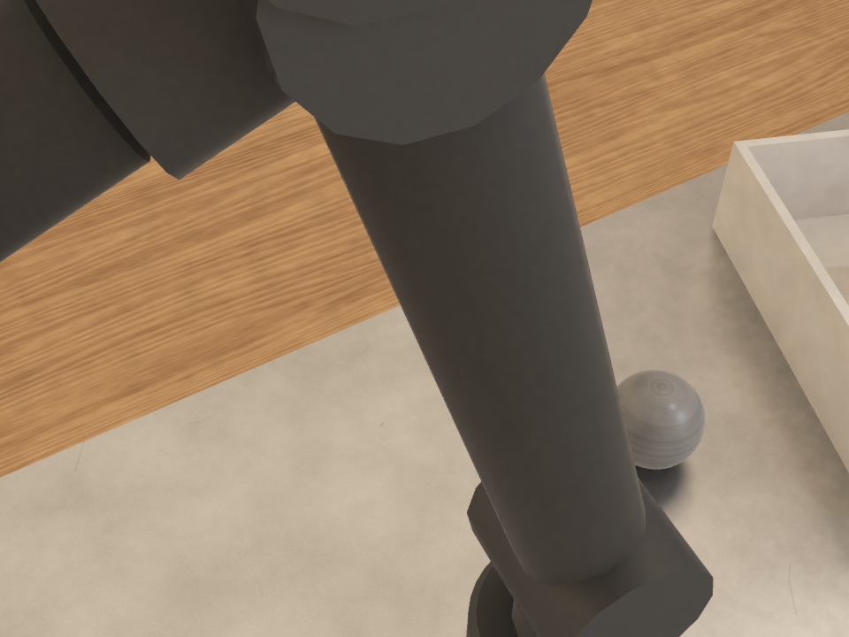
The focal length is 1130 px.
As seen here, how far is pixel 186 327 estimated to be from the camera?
2015 millimetres

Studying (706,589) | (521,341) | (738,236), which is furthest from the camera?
(738,236)

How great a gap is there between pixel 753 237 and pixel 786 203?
0.233ft

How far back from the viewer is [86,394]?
6.242 feet

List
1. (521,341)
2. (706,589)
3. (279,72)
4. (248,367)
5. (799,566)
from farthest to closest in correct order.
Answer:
(248,367)
(799,566)
(706,589)
(521,341)
(279,72)

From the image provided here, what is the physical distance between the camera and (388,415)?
2.248 ft

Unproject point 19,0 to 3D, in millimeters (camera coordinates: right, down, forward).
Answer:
(-83, -65, 231)

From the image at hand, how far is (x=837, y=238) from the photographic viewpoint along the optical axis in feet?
2.625

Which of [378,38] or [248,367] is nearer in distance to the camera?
[378,38]

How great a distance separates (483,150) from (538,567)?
24.0cm

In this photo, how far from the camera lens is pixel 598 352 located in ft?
1.209

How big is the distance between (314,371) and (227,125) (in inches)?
18.69

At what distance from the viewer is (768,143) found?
2.486 ft

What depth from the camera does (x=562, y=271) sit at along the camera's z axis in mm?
324

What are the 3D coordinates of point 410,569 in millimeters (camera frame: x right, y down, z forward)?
(-7, 136, 609)

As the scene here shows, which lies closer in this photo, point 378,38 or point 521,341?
point 378,38

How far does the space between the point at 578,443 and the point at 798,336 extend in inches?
14.31

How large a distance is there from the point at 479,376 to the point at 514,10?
13.8 cm

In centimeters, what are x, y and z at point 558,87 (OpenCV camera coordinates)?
(30.4, -52.6, 256.2)

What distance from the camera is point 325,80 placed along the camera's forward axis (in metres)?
0.228

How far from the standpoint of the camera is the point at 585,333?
1.161 ft

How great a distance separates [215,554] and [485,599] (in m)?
0.156
